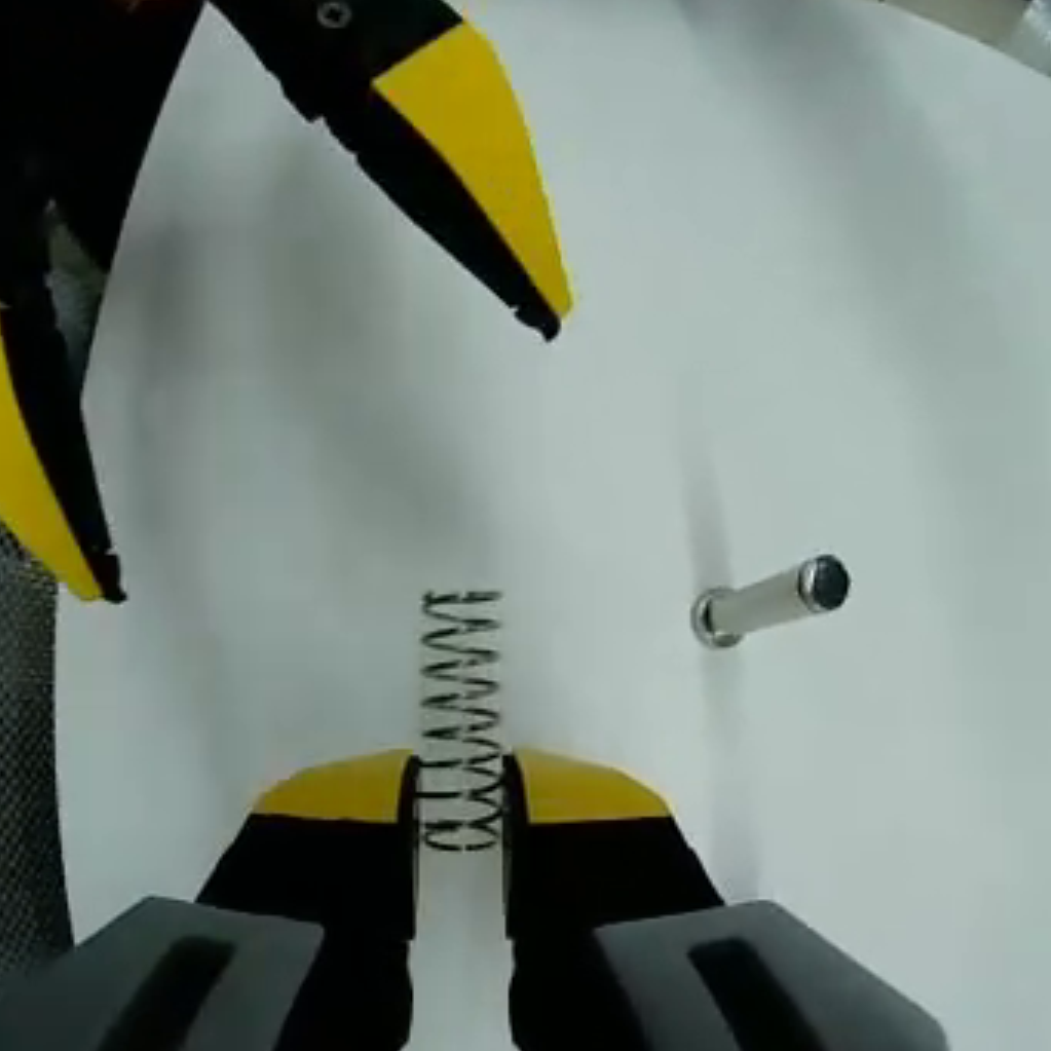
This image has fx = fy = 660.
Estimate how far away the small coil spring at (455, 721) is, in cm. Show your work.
True span ≈ 2.0 cm
Opposite edges: (423, 721), (500, 721)
Apparent span = 500 − 423 = 77 px
Distance from the camera = focal length × true span ÷ apparent span = 660 × 2.0 ÷ 77 = 17.1 cm
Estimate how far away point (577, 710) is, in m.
0.16
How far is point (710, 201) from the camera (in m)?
0.22
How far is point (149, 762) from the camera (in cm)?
15.3
